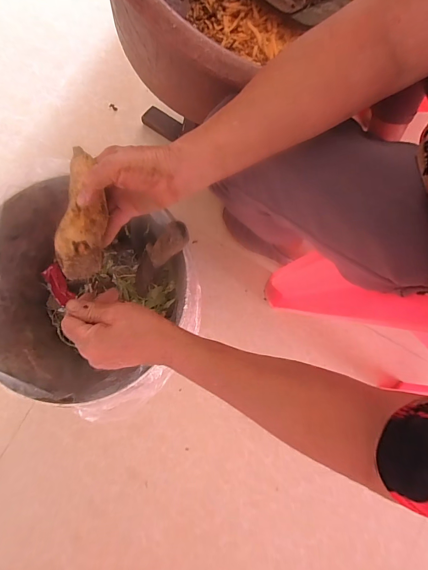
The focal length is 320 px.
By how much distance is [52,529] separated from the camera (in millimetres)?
698

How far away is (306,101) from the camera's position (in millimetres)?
263

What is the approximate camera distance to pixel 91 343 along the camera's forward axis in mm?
301

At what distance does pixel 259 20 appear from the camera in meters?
0.468

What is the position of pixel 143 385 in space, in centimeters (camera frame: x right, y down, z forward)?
(-9.4, 12.6, 43.7)

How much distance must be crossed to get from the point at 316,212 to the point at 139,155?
195 millimetres

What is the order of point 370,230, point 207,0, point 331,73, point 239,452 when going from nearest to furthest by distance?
point 331,73 < point 370,230 < point 207,0 < point 239,452

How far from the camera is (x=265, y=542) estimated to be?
74.9 centimetres

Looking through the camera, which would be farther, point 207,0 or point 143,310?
point 207,0

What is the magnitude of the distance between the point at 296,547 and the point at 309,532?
0.136 ft

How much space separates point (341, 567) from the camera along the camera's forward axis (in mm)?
752

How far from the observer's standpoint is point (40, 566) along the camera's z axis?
0.699 metres

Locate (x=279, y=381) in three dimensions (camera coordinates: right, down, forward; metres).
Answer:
(0.058, 0.084, 0.319)

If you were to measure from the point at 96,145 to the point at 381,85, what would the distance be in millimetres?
689

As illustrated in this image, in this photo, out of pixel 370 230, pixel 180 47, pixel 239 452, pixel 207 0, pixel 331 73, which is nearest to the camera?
pixel 331 73

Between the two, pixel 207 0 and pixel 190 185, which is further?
pixel 207 0

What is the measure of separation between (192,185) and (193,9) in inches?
16.25

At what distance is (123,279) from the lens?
24.88 inches

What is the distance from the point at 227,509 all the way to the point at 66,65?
1.130m

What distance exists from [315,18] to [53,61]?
0.710 meters

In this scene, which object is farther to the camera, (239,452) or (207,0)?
(239,452)

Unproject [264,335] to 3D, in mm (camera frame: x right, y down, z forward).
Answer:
(109, 105, 771)

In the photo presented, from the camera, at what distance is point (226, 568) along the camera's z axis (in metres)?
0.735
